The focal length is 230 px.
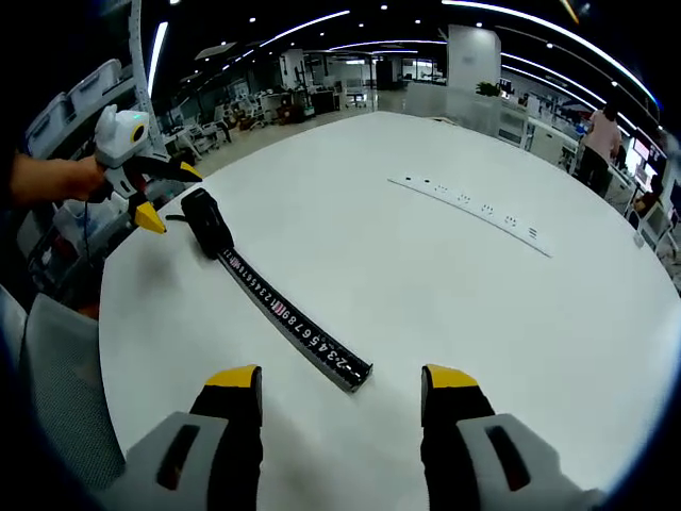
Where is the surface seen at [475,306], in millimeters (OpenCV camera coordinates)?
(132, 44, 199)

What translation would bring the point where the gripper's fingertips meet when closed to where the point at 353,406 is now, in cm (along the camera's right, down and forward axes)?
(0.3, 5.1, 2.6)

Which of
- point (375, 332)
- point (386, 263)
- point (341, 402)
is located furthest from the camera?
point (386, 263)

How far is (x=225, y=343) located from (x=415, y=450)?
198 millimetres

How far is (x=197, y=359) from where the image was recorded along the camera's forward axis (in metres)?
0.180

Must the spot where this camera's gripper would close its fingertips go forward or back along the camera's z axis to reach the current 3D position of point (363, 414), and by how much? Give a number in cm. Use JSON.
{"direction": "forward", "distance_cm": 2.1}

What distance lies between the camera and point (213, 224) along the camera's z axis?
25.0cm

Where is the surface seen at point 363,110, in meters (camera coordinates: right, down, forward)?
(0.410, -3.376, 4.150)

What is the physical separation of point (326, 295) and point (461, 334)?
0.138 m

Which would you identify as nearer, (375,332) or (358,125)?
(375,332)

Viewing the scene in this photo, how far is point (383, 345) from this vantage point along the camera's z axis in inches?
7.29

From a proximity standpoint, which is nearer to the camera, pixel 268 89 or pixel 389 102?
pixel 268 89

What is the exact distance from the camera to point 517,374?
0.144m

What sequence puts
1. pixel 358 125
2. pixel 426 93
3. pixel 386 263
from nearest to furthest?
1. pixel 386 263
2. pixel 358 125
3. pixel 426 93

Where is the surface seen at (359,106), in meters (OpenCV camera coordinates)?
(0.338, -3.686, 4.404)

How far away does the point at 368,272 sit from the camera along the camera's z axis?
0.790 feet

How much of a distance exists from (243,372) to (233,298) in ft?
0.531

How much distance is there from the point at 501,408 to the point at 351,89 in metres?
6.129

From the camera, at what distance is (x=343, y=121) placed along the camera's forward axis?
2.361 ft

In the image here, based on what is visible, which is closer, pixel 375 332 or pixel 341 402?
pixel 341 402

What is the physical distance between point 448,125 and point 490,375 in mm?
872

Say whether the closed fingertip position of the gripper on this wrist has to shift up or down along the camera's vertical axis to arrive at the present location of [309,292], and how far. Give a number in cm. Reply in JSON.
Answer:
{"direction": "up", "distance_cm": 3.2}

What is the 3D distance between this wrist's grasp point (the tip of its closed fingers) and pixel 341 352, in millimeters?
41

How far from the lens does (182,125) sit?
335.1 cm

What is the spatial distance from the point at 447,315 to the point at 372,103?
18.890 ft

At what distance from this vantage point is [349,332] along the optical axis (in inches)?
7.72

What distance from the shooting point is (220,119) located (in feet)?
11.178
